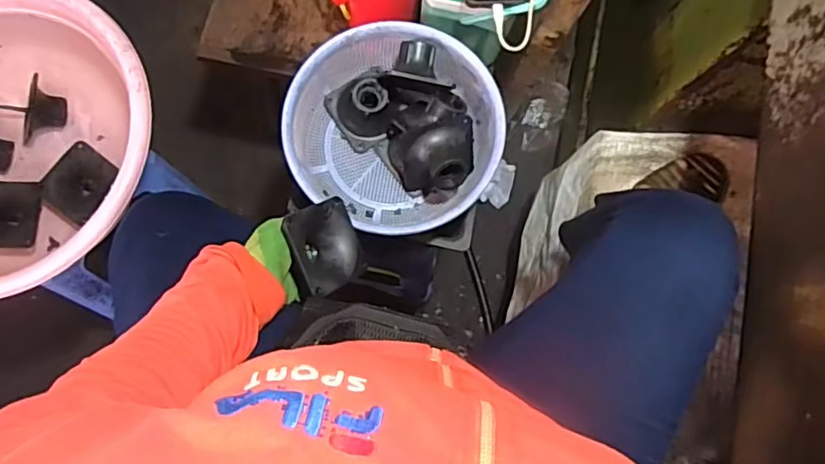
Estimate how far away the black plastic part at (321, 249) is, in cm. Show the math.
Edges: (309, 204), (335, 292)
Physical span ~ 10.0 cm
Span in pixels = sqrt((335 - 309)**2 + (292 - 204)**2) = 92 px
Focal length ~ 590 px
Distance from the camera = focal length * physical span / span in pixels = 590 * 10.0 / 92 = 64.1 cm
